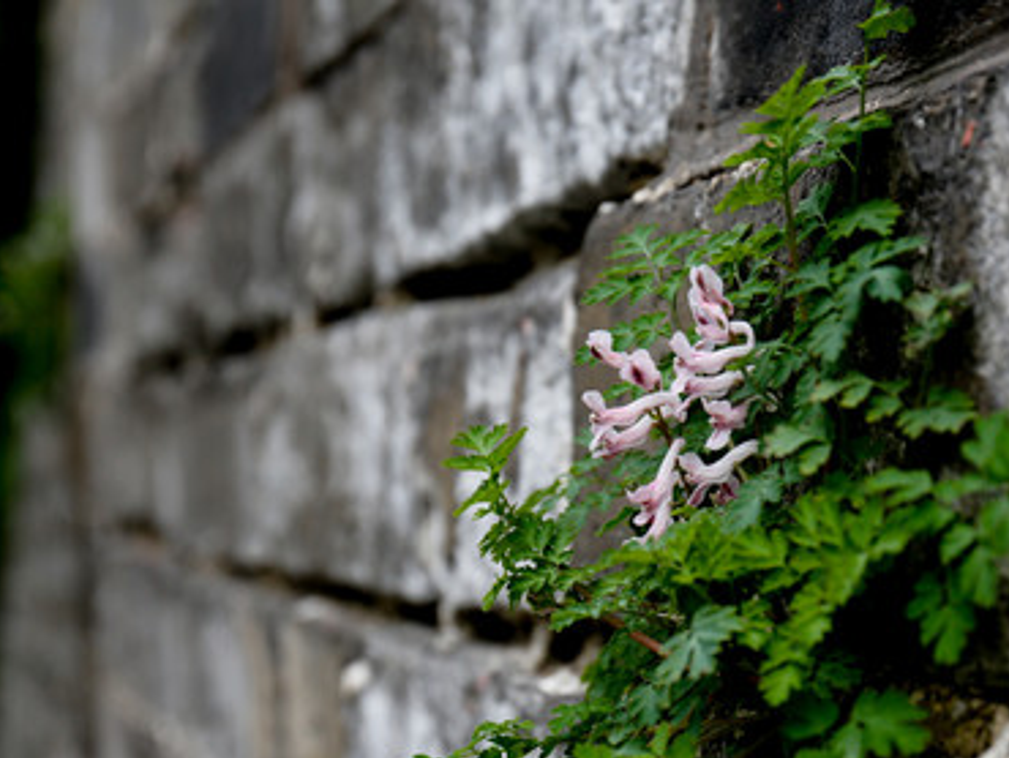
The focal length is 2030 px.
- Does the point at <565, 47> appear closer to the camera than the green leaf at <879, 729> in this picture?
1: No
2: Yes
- 1: No
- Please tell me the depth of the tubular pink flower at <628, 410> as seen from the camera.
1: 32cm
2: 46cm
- 2: 46cm
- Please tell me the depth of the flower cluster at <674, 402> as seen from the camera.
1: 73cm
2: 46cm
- 2: 46cm
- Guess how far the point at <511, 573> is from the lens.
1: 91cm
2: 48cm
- 2: 48cm
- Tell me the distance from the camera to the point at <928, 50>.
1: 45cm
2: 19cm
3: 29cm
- 1: 45cm
